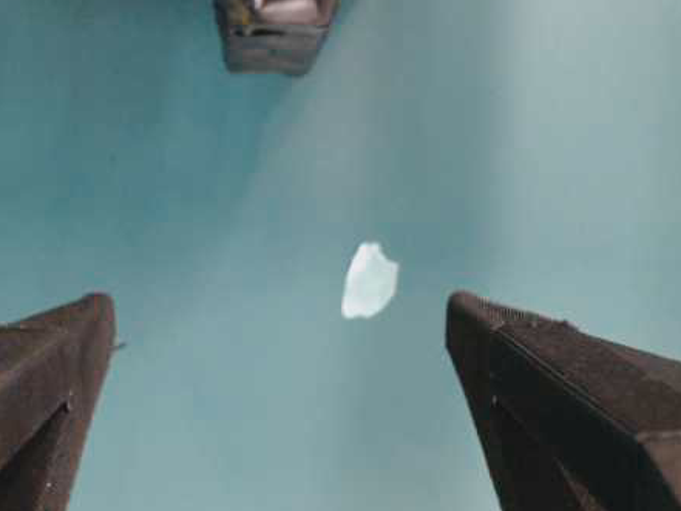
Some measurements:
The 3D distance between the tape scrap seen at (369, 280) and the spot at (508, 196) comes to 1.6 inches.
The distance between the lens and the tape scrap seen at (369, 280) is 9.4 inches.
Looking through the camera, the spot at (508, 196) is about 9.6 inches away.
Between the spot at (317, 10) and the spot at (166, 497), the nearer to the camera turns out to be the spot at (317, 10).
